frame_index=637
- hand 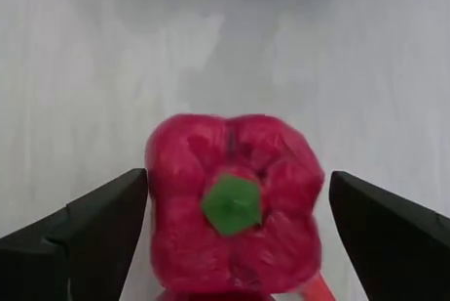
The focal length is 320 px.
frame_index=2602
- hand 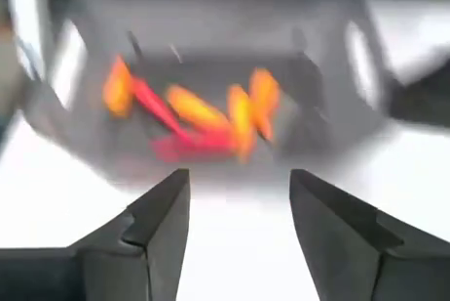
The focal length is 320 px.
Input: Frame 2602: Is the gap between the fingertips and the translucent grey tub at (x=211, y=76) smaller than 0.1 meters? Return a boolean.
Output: False
